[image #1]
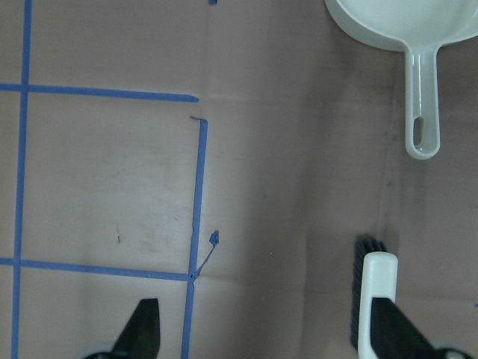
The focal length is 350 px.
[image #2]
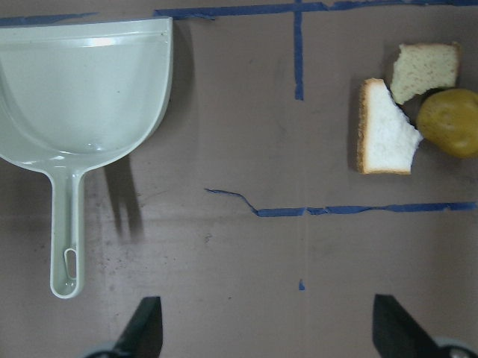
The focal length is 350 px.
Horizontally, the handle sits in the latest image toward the left.
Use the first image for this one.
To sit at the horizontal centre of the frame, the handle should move left.
